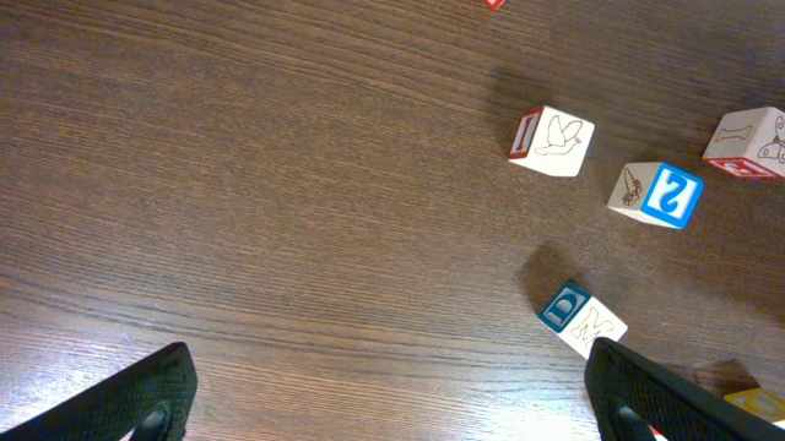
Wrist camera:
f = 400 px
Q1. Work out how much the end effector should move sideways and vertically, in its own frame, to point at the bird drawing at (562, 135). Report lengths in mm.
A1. The gripper should go 90 mm right and 21 mm up.

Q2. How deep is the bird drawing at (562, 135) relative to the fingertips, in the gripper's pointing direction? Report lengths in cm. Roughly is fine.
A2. Roughly 14 cm ahead of the tips.

